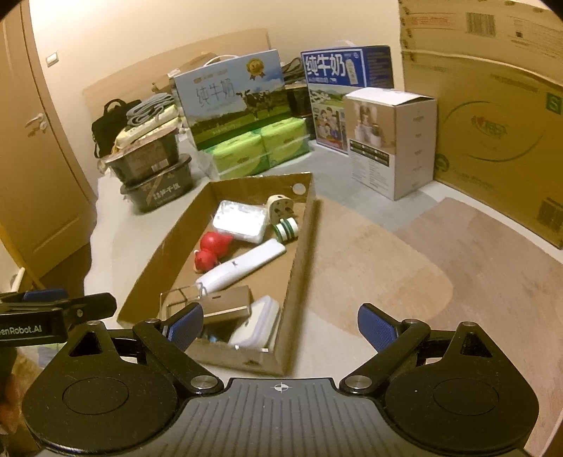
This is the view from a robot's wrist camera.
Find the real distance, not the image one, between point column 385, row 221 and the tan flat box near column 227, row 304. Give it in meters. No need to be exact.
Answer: The distance is about 0.29 m.
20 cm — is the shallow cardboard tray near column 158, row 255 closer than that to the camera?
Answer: nope
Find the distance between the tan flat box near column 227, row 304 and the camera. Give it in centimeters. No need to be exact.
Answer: Depth: 30 cm.
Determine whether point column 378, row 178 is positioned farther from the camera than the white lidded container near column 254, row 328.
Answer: yep
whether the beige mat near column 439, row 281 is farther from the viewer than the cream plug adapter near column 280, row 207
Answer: nope
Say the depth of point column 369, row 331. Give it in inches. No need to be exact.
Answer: Around 4 in.
